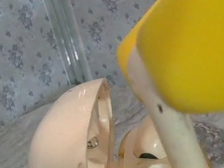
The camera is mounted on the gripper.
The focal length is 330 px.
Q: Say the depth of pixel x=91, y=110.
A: 67 millimeters
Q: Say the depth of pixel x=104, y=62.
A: 786 millimeters
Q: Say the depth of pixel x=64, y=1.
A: 757 millimeters
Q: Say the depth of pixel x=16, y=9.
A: 695 millimeters
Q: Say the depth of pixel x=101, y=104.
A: 78 millimeters
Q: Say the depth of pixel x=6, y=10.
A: 676 millimeters
